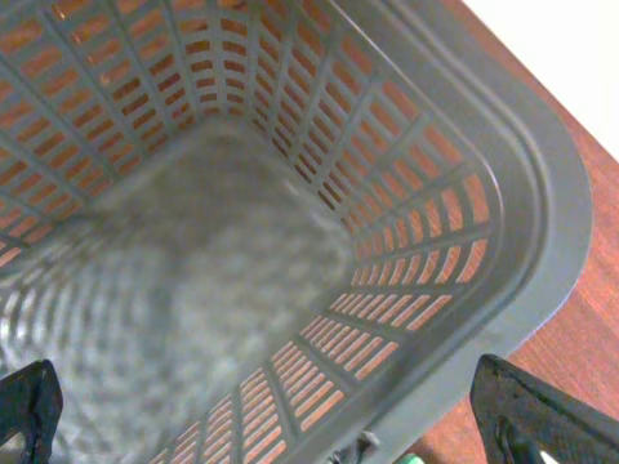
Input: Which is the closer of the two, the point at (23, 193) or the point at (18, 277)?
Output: point at (23, 193)
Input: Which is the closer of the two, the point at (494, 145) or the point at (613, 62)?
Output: point at (494, 145)
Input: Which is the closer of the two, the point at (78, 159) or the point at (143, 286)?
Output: point at (78, 159)
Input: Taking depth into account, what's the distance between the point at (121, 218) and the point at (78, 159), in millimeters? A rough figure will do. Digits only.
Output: 87
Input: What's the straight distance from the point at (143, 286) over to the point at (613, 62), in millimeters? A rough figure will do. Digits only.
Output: 532
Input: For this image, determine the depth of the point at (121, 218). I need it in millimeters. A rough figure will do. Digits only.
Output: 411
